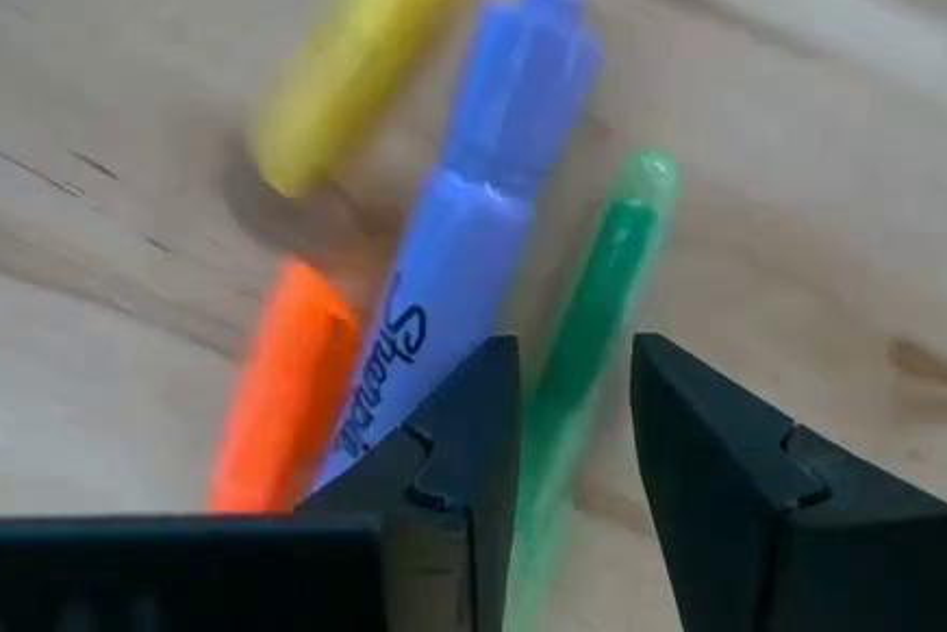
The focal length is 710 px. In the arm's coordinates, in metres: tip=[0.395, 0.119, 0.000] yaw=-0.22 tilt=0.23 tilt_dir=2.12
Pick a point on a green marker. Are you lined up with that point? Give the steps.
Green marker: pixel (561, 402)
Going straight down, the gripper lands at: (583, 354)
Gap right in the image ≈ -0.003 m
Gap up in the image ≈ -0.008 m
Image right, in the arm's axes = (cos(yaw), sin(yaw)) = (cos(-0.22), sin(-0.22)) = (0.976, -0.218)
Image up, in the arm's axes = (-sin(yaw), cos(yaw)) = (0.218, 0.976)
Move = gap right × image right + gap up × image up = -0.003 × (0.976, -0.218) + (-0.008) × (0.218, 0.976) = (-0.005, -0.007) m
Goal = tip + move = (0.395, 0.119) + (-0.005, -0.007) = (0.390, 0.112) m
Distance to move = √((-0.005)² + (-0.007)²) = 0.009 m
Lined up (within 0.02 m)? 0.009 < 0.02, so yes
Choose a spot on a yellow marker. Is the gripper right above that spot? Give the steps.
Yellow marker: pixel (316, 118)
Going straight down, the gripper lands at: (583, 354)
Gap right in the image ≈ -0.041 m
Gap up in the image ≈ 0.037 m
Image right, in the arm's axes = (cos(yaw), sin(yaw)) = (cos(-0.22), sin(-0.22)) = (0.976, -0.218)
Image up, in the arm's axes = (-sin(yaw), cos(yaw)) = (0.218, 0.976)
Move = gap right × image right + gap up × image up = -0.041 × (0.976, -0.218) + 0.037 × (0.218, 0.976) = (-0.032, 0.045) m
Goal = tip + move = (0.395, 0.119) + (-0.032, 0.045) = (0.363, 0.164) m
Distance to move = √((-0.032)² + 0.045²) = 0.055 m
Lined up (within 0.02 m)? 0.055 ≥ 0.02, so no
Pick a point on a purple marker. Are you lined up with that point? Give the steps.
Purple marker: pixel (533, 64)
Going straight down, the gripper lands at: (583, 354)
Gap right in the image ≈ -0.007 m
Gap up in the image ≈ 0.045 m
Image right, in the arm's axes = (cos(yaw), sin(yaw)) = (cos(-0.22), sin(-0.22)) = (0.976, -0.218)
Image up, in the arm's axes = (-sin(yaw), cos(yaw)) = (0.218, 0.976)
Move = gap right × image right + gap up × image up = -0.007 × (0.976, -0.218) + 0.045 × (0.218, 0.976) = (0.003, 0.045) m
Goal = tip + move = (0.395, 0.119) + (0.003, 0.045) = (0.398, 0.164) m
Distance to move = √(0.003² + 0.045²) = 0.045 m
Lined up (within 0.02 m)? 0.045 ≥ 0.02, so no
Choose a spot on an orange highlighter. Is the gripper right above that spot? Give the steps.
Orange highlighter: pixel (296, 374)
Going straight down, the gripper lands at: (583, 354)
Gap right in the image ≈ -0.044 m
Gap up in the image ≈ -0.003 m
Image right, in the arm's axes = (cos(yaw), sin(yaw)) = (cos(-0.22), sin(-0.22)) = (0.976, -0.218)
Image up, in the arm's axes = (-sin(yaw), cos(yaw)) = (0.218, 0.976)
Move = gap right × image right + gap up × image up = -0.044 × (0.976, -0.218) + (-0.003) × (0.218, 0.976) = (-0.044, 0.007) m
Goal = tip + move = (0.395, 0.119) + (-0.044, 0.007) = (0.351, 0.126) m
Distance to move = √((-0.044)² + 0.007²) = 0.045 m
Lined up (within 0.02 m)? 0.045 ≥ 0.02, so no
